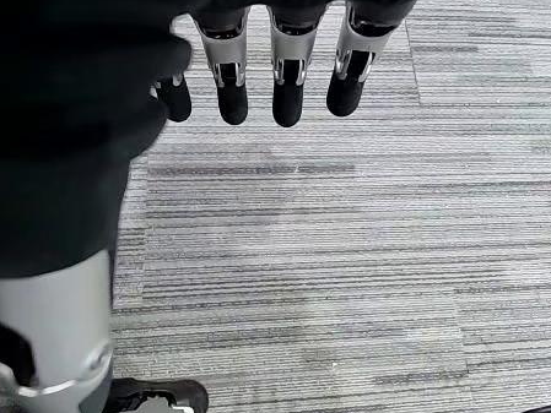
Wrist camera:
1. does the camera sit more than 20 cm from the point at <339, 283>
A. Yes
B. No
A
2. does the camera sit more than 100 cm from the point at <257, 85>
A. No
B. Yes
A
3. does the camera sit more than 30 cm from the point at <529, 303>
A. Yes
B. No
A
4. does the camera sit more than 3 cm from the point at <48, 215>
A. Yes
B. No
A
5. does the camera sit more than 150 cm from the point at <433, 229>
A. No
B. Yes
A
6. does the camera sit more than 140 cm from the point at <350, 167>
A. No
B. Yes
A
